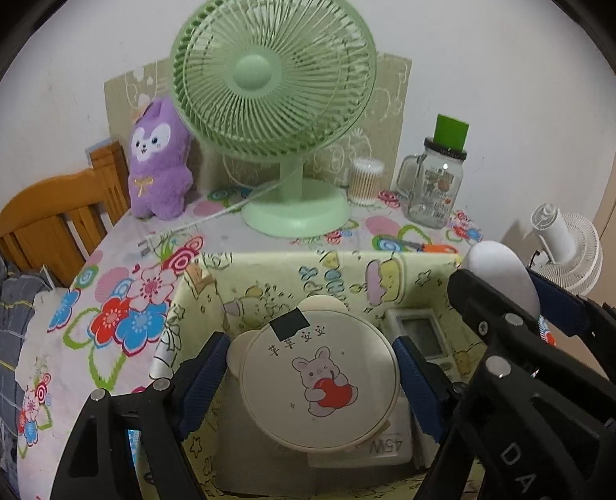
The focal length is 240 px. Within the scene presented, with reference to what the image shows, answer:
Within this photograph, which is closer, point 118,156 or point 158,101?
point 158,101

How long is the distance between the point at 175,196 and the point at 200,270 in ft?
0.938

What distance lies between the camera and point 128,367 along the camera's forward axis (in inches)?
6.60

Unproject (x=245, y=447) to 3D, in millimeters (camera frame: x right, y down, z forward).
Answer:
(-46, 139, 127)

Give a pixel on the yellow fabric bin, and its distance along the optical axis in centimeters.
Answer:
(267, 267), 15.1 centimeters

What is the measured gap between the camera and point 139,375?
165mm

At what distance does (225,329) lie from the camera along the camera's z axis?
17.4cm

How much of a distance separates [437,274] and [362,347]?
0.320 feet

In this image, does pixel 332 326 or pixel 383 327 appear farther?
pixel 383 327

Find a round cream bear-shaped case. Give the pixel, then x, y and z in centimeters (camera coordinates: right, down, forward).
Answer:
[319,374], at (0.5, 5.4, 9.7)

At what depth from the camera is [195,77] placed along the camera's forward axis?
0.181m

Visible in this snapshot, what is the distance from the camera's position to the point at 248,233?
340mm

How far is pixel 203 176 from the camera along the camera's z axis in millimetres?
442

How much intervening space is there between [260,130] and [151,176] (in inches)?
9.18

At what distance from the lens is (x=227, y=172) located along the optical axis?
17.35 inches

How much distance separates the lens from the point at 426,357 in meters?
0.142

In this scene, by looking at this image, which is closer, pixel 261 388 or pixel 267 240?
pixel 261 388

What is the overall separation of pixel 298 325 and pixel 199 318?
0.065m

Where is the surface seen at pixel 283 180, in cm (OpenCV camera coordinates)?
(-3.5, -10.1, 34.4)
